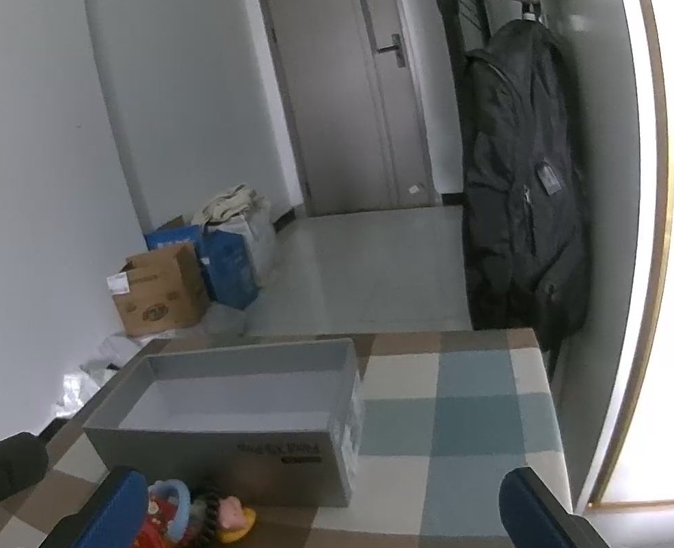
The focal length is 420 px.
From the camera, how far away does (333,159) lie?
2610 mm

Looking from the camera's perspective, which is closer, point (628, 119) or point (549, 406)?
point (549, 406)

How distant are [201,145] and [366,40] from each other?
1190mm

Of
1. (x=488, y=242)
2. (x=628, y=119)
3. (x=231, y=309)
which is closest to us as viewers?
(x=628, y=119)

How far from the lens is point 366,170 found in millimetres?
2579

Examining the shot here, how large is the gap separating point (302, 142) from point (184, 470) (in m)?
2.577

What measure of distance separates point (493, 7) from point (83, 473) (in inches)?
58.41

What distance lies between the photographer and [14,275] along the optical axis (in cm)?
92.1

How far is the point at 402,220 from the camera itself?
2.362 m

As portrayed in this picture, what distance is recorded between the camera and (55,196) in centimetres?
106.8

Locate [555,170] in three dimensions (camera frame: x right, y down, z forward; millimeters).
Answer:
(251, -129, 436)

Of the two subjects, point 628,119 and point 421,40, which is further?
point 421,40

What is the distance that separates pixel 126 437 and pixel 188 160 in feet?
5.634

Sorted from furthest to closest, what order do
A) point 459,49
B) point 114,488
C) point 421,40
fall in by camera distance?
point 421,40 > point 459,49 > point 114,488

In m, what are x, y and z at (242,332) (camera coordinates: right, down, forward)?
(-0.313, 0.188, 1.362)

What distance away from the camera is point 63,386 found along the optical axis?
1.014m

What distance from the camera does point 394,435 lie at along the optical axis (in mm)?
278

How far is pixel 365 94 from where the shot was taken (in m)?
2.388

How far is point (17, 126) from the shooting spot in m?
0.917

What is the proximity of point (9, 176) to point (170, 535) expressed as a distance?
1.181m

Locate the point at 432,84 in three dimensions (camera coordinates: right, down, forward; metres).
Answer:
(0.548, -1.120, 2.247)

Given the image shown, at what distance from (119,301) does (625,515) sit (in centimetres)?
136.1

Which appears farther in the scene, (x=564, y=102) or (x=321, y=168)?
(x=321, y=168)
